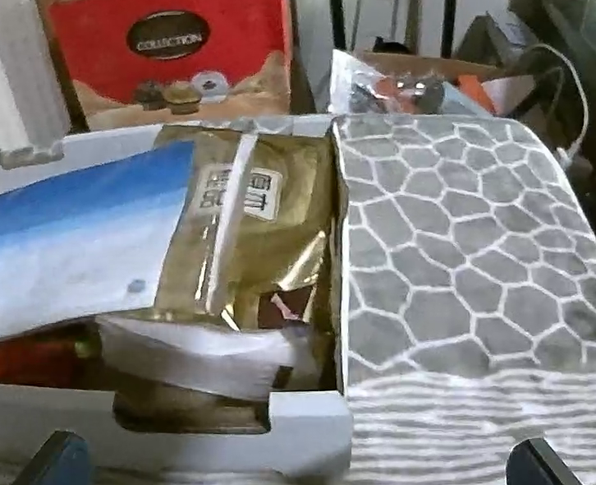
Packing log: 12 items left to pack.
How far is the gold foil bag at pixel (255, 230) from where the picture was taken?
~21.0 centimeters.
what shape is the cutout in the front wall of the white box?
It's a wide notch, roughly rectangular and open at the top.
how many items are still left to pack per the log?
12 items
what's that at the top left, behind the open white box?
It's a red box with a dark oval label that reads COLLECTION.
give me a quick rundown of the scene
An open white box on the left holds a shiny gold bag and a blue and white flat item, among other things. To its right is grey fabric with a white cell-like pattern, with a striped section in front. A red box and an open cardboard box of odds and ends sit behind.
